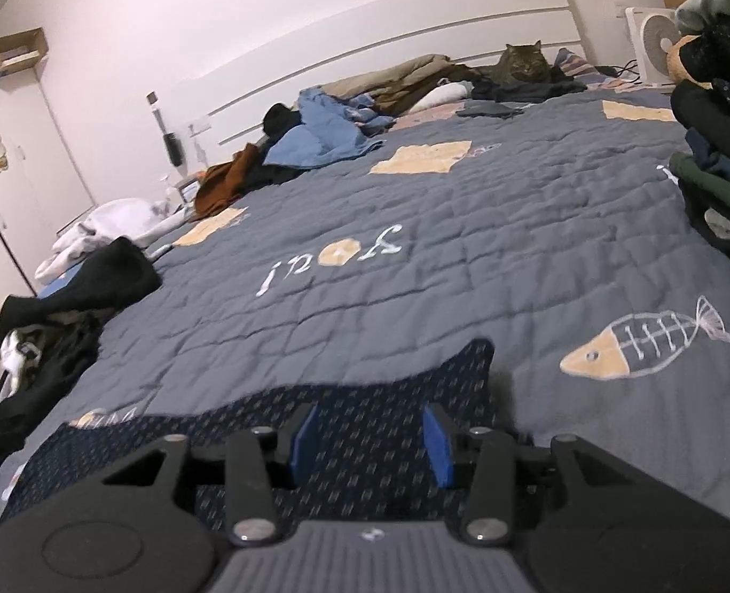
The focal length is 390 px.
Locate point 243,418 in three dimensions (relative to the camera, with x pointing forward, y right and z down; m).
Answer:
(0.284, -0.093, 0.092)

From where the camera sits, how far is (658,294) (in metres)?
0.258

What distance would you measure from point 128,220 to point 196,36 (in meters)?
1.139

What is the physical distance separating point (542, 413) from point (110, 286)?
75.6 cm

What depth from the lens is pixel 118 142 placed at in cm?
194.7

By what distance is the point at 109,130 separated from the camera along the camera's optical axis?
190.4 centimetres

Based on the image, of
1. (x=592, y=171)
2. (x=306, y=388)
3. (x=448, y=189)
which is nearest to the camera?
(x=306, y=388)

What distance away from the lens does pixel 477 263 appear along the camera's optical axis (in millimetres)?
394

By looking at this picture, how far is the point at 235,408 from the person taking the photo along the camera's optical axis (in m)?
0.300

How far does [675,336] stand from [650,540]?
0.250 metres

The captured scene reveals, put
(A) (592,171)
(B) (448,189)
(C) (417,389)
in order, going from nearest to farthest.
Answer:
(C) (417,389), (A) (592,171), (B) (448,189)

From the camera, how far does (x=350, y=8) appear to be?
140.4 cm

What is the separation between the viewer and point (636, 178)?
16.41 inches

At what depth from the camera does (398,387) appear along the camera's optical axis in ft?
0.858

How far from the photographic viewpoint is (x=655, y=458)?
0.163 m

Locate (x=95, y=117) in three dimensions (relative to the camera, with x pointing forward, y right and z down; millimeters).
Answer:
(1859, -1663, -1131)

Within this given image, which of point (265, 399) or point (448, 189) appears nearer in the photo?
point (265, 399)

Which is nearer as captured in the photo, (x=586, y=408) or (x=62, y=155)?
(x=586, y=408)

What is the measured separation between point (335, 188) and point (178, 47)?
5.322 ft

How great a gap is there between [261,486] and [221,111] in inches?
80.22

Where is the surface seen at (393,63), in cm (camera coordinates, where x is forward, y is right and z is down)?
(149.2, 11.9, -100.1)

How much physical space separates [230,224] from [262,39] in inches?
48.57

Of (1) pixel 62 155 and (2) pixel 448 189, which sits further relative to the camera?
(1) pixel 62 155
